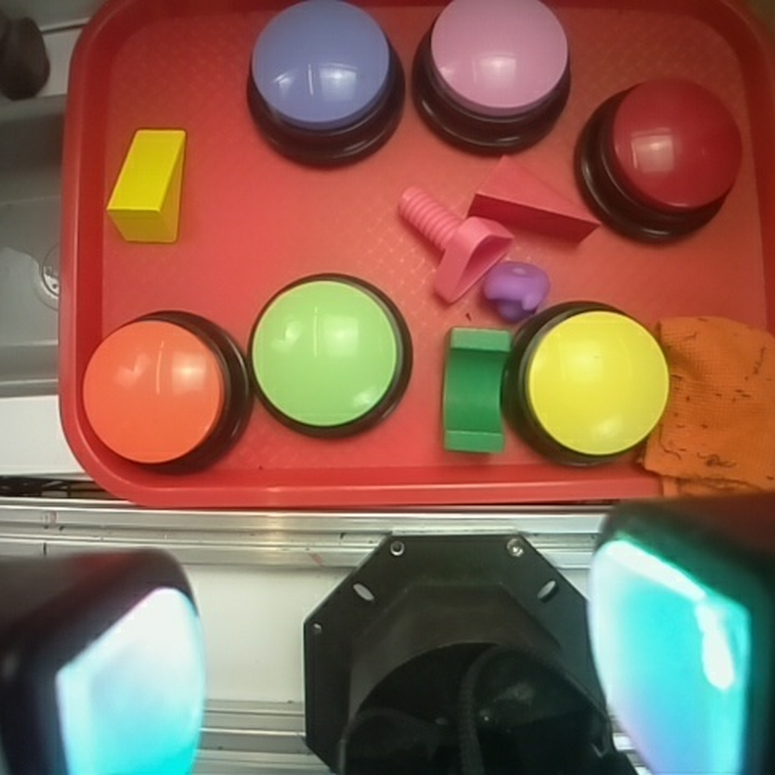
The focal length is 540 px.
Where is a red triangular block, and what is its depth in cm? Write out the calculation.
Location: (535, 207)
Endpoints: (483, 185), (595, 218)
Size in pixels = √((595 − 483)² + (218 − 185)²) = 117 px
Actual size ≈ 5.8 cm
Depth = focal length × actual size ÷ size in pixels = 540 × 5.8 ÷ 117 = 26.8 cm
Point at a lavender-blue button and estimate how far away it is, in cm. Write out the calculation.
Location: (326, 68)
Endpoints: (249, 82), (402, 82)
Size in pixels = 402 − 249 = 153 px
Actual size ≈ 7.9 cm
Depth = focal length × actual size ÷ size in pixels = 540 × 7.9 ÷ 153 = 27.9 cm
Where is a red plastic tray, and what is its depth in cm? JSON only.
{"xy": [220, 210], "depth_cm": 29.1}
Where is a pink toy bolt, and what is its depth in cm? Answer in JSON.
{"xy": [449, 242], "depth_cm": 26.1}
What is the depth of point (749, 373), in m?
0.256
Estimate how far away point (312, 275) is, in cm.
29.0
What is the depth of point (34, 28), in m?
0.287
